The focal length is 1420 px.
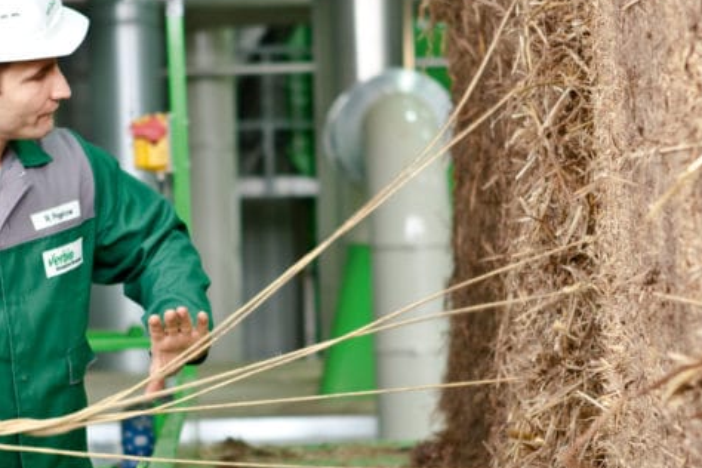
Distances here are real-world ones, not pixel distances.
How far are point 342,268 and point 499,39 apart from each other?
3.93 m

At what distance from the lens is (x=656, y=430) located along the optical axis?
8.29ft

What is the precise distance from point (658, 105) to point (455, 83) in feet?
6.36

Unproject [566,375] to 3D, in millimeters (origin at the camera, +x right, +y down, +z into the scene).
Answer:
(494, 325, 3266)

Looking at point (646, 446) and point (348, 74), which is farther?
point (348, 74)

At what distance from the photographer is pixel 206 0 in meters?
9.45

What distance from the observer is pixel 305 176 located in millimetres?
12906

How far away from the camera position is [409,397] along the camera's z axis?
252 inches

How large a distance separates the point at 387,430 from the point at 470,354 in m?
2.54

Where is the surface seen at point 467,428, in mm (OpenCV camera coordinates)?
(336, 563, 4108)

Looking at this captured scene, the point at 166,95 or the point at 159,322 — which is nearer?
the point at 159,322

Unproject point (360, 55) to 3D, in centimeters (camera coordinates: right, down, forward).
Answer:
(5, -101, 806)

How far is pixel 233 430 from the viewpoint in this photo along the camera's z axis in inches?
255

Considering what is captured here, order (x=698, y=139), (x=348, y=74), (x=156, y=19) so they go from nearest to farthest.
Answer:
(x=698, y=139) < (x=348, y=74) < (x=156, y=19)

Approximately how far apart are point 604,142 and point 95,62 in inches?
281

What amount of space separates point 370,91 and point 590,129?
11.8 ft

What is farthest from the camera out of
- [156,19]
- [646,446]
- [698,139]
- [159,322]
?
[156,19]

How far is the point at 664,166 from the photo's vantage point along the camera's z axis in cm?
234

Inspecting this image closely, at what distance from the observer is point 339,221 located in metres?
8.09

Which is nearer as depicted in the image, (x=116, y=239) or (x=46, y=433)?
(x=46, y=433)

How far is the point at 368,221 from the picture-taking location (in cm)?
680

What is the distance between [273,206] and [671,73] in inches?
443

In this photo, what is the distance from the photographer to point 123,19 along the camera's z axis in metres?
9.45
